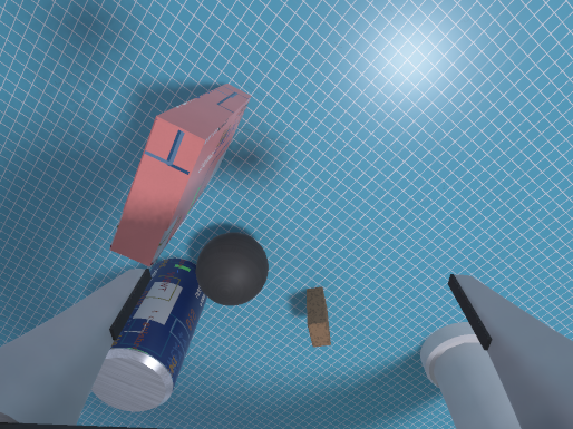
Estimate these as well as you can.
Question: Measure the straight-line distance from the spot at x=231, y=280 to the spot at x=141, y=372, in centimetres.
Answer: 9.0

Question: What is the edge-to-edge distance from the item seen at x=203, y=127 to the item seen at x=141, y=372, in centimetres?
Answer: 10.5

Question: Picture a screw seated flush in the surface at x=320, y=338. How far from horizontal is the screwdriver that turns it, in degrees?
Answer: 90

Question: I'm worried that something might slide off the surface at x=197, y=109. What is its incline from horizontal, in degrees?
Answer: 90

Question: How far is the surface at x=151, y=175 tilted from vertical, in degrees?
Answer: 90

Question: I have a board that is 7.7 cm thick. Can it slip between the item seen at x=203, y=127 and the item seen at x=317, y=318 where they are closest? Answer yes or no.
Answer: Yes

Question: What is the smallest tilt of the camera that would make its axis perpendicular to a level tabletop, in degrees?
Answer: 27

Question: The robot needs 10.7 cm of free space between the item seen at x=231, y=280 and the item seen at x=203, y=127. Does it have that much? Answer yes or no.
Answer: No

